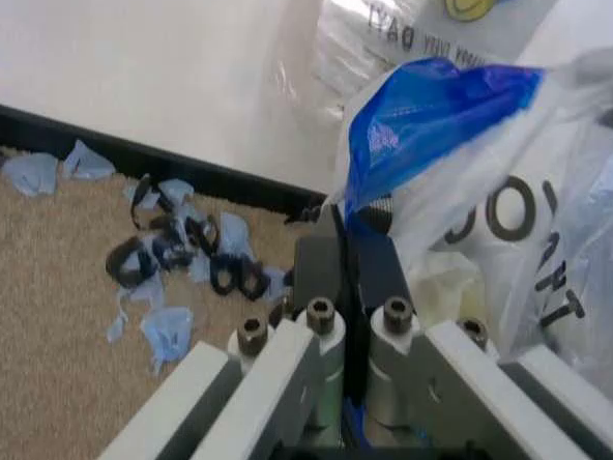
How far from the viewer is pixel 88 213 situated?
0.453 meters

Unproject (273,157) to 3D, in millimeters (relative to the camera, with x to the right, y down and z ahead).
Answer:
(-51, -85, 529)

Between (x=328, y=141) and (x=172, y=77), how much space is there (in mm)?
210

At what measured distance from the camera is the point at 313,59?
361 millimetres

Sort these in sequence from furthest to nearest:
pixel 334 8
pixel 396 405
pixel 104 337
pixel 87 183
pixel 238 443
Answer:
pixel 87 183
pixel 104 337
pixel 334 8
pixel 396 405
pixel 238 443

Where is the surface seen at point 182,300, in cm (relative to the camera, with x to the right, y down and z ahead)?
(-16.5, 7.1, 44.9)

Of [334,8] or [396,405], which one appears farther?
[334,8]

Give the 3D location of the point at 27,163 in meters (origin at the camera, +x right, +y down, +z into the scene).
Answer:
(-0.369, -0.066, 0.441)

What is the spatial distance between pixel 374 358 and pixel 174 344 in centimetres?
38.7

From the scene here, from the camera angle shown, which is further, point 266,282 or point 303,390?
point 266,282

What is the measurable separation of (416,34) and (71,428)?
462mm

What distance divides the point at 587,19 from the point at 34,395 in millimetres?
766

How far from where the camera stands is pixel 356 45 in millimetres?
342

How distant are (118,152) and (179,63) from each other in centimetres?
14.3

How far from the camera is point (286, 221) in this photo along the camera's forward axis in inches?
23.24

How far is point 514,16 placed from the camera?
39.9 cm

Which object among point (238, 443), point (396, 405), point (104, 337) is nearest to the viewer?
point (238, 443)

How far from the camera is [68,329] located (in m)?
0.384

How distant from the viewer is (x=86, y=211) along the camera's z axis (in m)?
0.453

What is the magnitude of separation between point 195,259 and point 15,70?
267mm

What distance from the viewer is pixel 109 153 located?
471 millimetres

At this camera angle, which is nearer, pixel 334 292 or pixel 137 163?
pixel 334 292

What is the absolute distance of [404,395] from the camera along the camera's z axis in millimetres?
83
